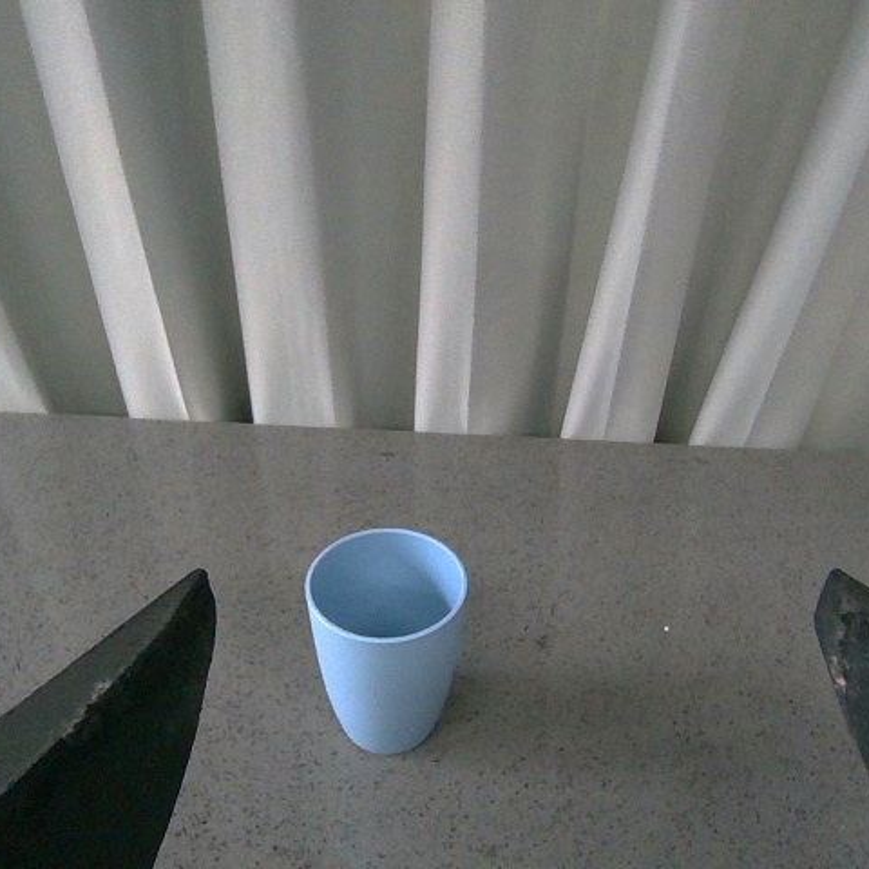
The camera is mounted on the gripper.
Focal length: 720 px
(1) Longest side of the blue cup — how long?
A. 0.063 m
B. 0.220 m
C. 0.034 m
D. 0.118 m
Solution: D. 0.118 m
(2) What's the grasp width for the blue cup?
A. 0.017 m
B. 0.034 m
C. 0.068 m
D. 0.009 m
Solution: C. 0.068 m
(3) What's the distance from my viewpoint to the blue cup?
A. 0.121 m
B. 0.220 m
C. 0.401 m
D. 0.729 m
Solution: C. 0.401 m
